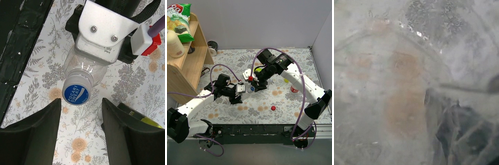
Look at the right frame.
Prompt: depth from camera for point (478,109)
(in centimetres) No need to be exact.
Response: 27 cm

Prompt: Say how far point (437,44) is from point (460,52). (in centimetres) No need to be exact.
Response: 2 cm

Prompt: Compute the norm of the vector from point (418,13) to point (478,109). (in centimetres) No need to be exact.
Response: 10 cm

Prompt: Tell me how far into the scene point (460,52) sits, measured from the camera. (in centimetres) No need to be exact.
Response: 27 cm

